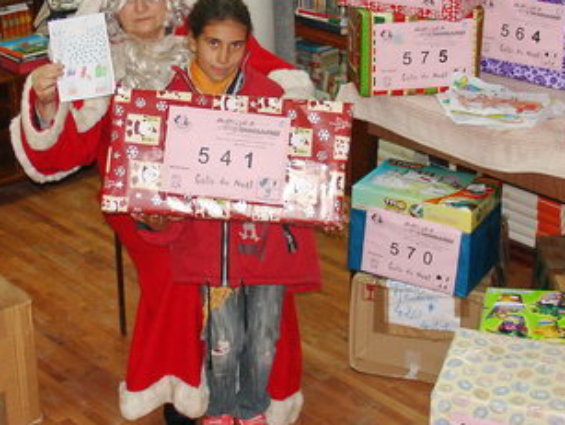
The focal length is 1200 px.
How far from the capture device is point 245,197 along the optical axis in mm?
2876

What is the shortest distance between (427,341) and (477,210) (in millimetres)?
451

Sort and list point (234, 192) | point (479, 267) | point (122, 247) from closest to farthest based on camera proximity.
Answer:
point (234, 192) < point (479, 267) < point (122, 247)

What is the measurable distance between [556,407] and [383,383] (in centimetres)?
116

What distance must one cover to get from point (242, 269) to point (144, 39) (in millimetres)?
677

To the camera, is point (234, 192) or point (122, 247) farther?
point (122, 247)

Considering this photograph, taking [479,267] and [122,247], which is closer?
[479,267]

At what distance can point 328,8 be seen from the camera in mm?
5072

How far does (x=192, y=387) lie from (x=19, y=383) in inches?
19.5

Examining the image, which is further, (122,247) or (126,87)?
(122,247)

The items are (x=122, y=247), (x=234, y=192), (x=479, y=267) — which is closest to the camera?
(x=234, y=192)

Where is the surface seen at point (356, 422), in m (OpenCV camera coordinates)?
(0.21, 0.60, 3.47)

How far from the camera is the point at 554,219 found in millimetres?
4272

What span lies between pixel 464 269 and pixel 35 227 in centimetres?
194

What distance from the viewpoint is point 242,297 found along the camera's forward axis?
3170 mm

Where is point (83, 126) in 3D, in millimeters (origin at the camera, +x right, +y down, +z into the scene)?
(-523, -228, 3127)

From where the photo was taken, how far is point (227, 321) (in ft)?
10.4

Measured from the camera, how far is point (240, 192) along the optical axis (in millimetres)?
2873

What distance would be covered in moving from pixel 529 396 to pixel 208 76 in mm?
1108

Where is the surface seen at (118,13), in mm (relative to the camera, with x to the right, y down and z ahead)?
(-441, -535, 3194)

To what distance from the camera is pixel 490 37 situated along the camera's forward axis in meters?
3.46

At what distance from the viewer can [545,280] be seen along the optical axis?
11.4 ft

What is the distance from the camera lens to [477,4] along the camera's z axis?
11.1 feet
